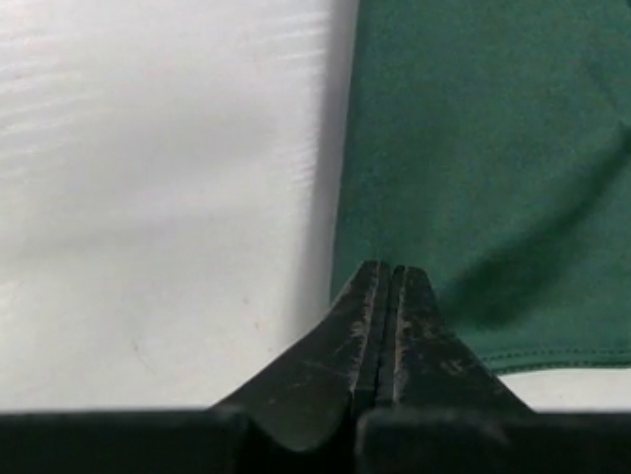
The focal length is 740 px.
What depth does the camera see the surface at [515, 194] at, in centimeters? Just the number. 21.8
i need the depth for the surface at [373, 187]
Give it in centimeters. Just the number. 20.7
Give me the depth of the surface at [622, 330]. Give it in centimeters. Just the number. 24.4
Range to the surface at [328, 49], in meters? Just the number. 0.192
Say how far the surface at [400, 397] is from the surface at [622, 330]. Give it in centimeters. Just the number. 18.9
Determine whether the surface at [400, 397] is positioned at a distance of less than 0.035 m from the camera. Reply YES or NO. NO
